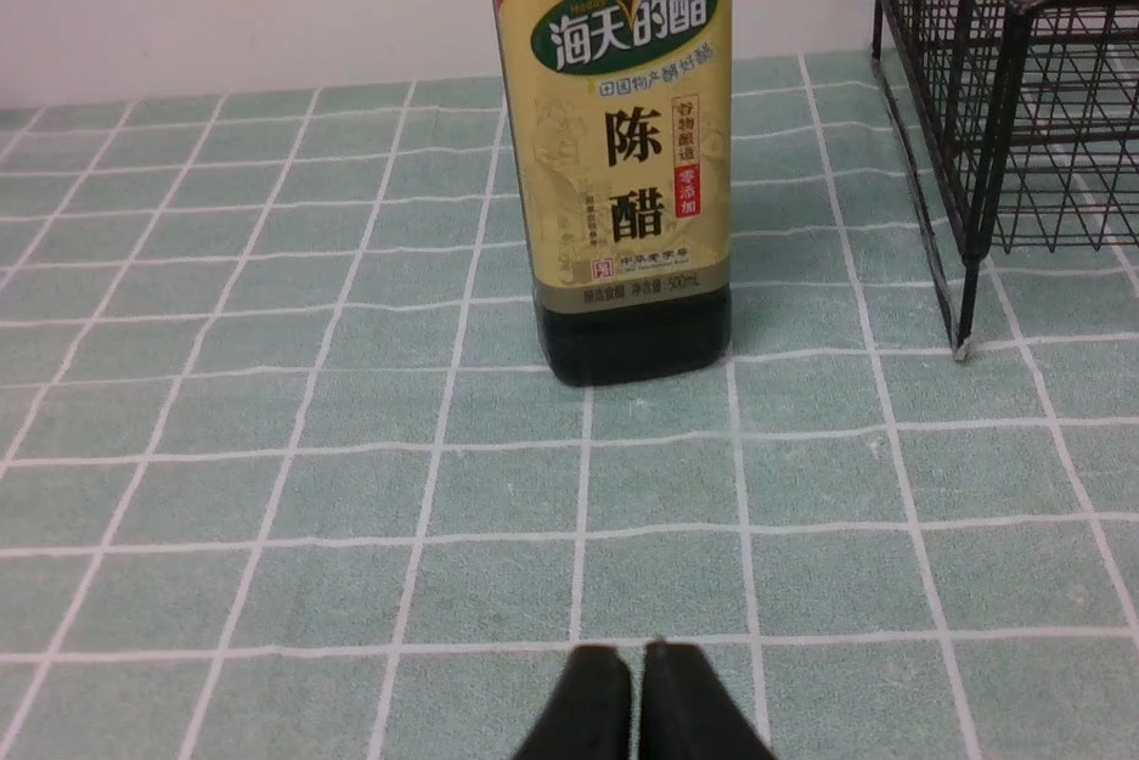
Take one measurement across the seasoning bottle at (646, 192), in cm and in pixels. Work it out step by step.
Physical size ≈ 6.2 cm
Endpoints: (520, 192), (728, 192)
Apparent size = 728 - 520 = 208 px
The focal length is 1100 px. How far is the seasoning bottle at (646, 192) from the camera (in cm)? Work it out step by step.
Distance from the camera = focal length × physical size / apparent size = 1100 × 6.2 / 208 = 32.8 cm
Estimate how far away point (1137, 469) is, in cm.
32.7
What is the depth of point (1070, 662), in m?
0.279
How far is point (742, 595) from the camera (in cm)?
30.0
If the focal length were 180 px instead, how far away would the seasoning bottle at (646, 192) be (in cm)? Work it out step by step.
Distance from the camera = focal length × physical size / apparent size = 180 × 6.2 / 208 = 5.4 cm
